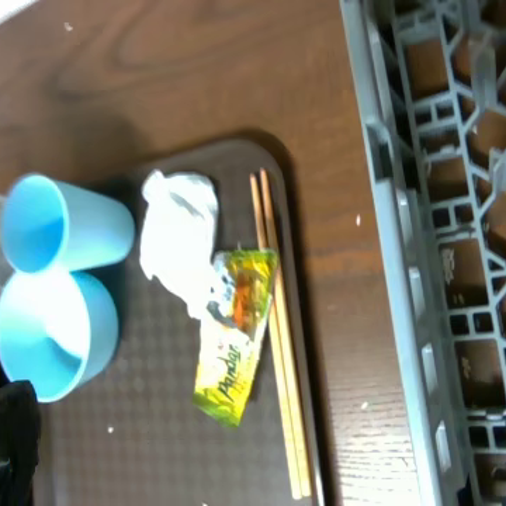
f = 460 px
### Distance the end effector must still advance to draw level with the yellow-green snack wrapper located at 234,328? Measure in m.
0.212 metres

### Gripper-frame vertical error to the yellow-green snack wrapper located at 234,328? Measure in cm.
down by 12.1 centimetres

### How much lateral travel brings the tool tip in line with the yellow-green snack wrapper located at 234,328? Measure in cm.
left by 3.4 centimetres

